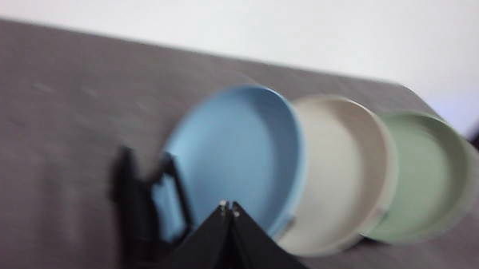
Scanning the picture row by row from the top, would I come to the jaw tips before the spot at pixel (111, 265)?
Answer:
Yes.
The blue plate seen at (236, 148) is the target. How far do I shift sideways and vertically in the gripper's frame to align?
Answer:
0.008 meters to the right, 0.080 meters down.
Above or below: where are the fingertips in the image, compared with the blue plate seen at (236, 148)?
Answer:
Below.
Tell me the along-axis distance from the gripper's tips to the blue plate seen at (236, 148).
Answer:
0.267 meters.
